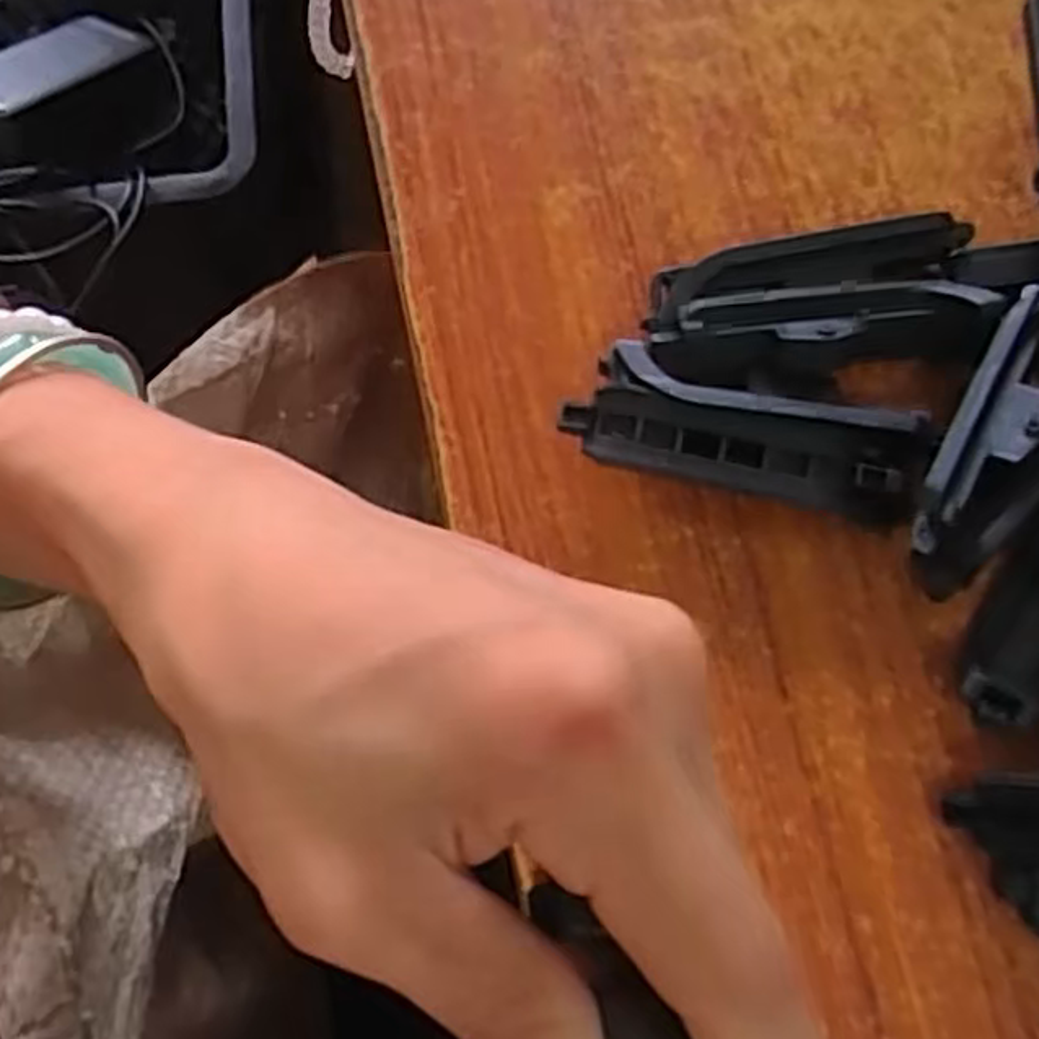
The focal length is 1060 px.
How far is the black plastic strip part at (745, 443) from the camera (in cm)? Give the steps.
Edge pixels: (569, 403), (915, 494)
Real size ≈ 7.9 cm
Apparent size = √((915 − 569)² + (494 − 403)²) = 358 px
Depth = focal length × real size / apparent size = 1060 × 7.9 / 358 = 23.4 cm
